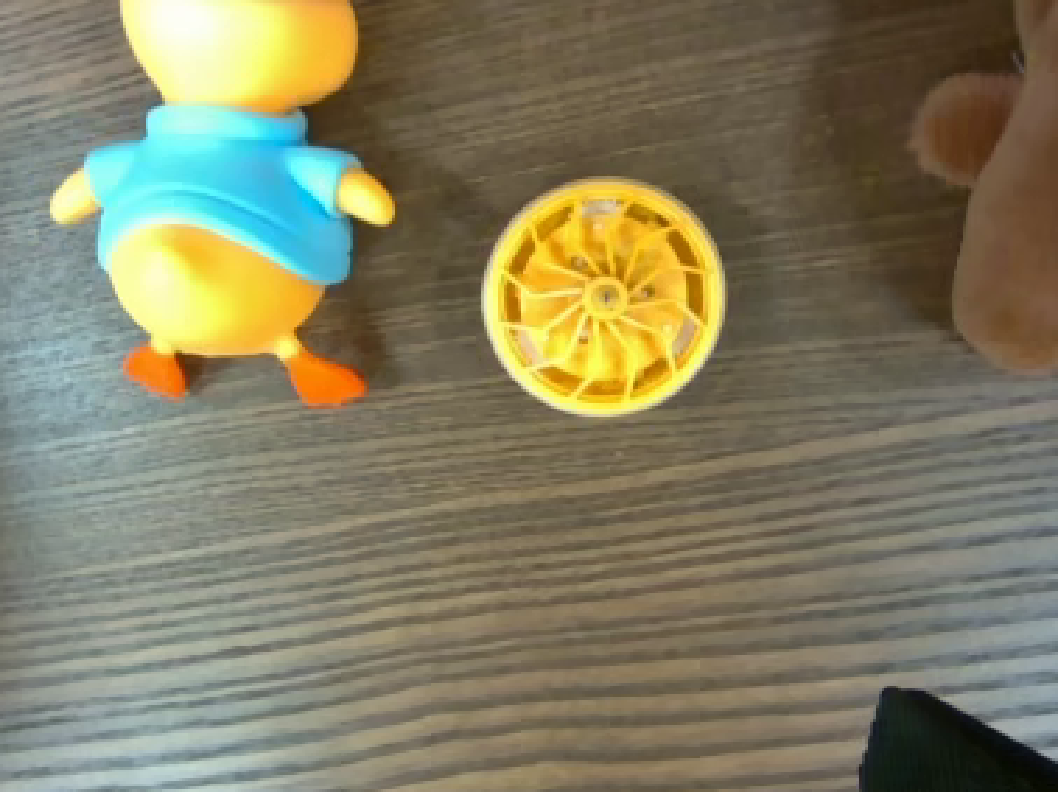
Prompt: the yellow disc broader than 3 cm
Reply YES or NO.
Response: YES

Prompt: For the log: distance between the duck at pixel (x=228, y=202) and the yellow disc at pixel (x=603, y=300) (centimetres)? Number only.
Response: 8.1

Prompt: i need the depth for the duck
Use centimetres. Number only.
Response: 18.7

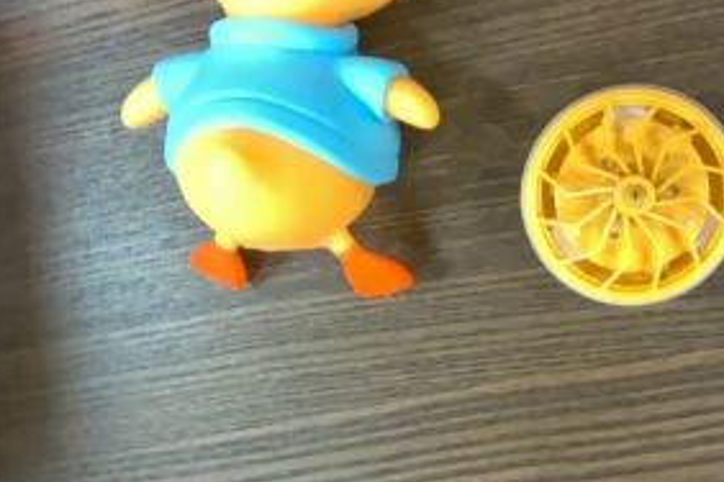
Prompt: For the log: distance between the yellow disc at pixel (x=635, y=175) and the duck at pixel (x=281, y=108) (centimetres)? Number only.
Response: 8.1

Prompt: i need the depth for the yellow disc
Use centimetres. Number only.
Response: 19.2

